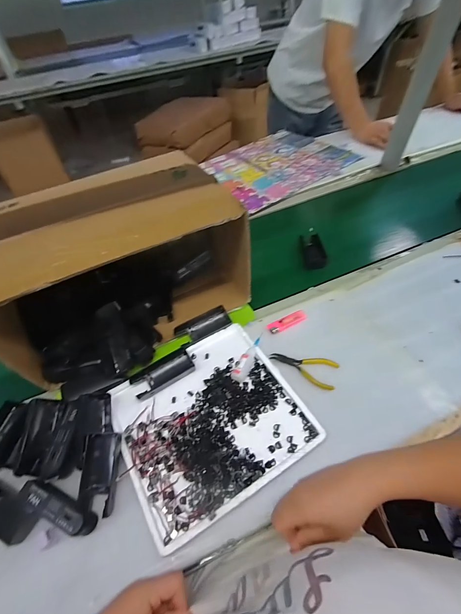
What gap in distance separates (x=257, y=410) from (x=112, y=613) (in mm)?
278

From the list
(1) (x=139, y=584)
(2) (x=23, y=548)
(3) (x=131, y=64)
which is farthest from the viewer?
(3) (x=131, y=64)

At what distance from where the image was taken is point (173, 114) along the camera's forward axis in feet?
6.123

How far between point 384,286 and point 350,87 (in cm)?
82.9

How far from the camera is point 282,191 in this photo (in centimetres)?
84.5

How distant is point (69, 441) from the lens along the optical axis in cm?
38.7

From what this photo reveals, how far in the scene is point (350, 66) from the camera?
38.65 inches

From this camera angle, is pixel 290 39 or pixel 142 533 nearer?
pixel 142 533

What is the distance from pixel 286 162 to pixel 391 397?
2.651 feet

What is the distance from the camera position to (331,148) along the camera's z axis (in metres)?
0.977

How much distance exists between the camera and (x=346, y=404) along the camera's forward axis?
53.8 cm

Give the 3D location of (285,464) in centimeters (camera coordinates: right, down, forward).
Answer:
(7.8, 22.5, 37.2)

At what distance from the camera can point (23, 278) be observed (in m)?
0.344

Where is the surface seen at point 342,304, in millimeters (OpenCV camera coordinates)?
(232, -2, 572)

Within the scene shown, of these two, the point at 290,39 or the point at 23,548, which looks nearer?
the point at 23,548

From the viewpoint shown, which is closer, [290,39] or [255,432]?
[255,432]

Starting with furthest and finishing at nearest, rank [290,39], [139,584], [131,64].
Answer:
[131,64]
[290,39]
[139,584]

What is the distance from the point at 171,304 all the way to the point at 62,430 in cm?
29.5

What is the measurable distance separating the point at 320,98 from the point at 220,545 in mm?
1502

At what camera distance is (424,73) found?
0.723m

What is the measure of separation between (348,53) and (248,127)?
1729 millimetres

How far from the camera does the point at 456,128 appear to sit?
3.759 feet

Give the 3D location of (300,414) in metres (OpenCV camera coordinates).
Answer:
(0.110, 0.171, 0.418)
